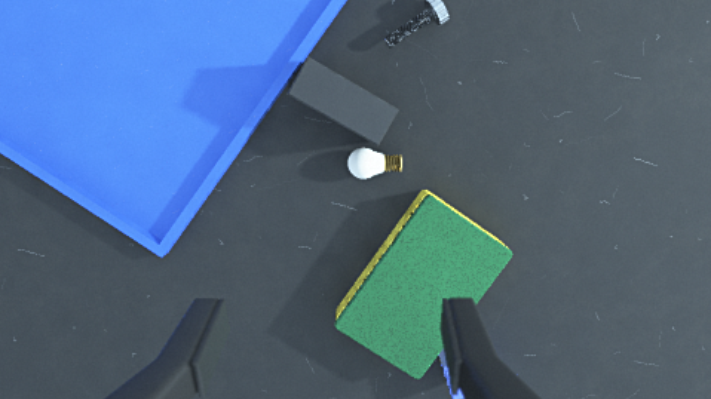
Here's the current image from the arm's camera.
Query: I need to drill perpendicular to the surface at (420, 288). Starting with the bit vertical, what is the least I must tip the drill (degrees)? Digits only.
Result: 0
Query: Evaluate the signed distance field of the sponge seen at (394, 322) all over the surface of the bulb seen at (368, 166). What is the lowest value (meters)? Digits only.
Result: 0.021
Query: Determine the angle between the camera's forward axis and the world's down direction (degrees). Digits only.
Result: 12
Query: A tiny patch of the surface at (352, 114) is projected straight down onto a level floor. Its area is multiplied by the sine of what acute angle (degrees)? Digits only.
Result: 90
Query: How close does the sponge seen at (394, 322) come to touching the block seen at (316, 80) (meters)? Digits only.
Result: 0.047
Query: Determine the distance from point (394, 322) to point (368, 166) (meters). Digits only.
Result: 0.105
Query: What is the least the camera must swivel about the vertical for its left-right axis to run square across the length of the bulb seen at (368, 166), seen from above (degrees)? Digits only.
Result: 89
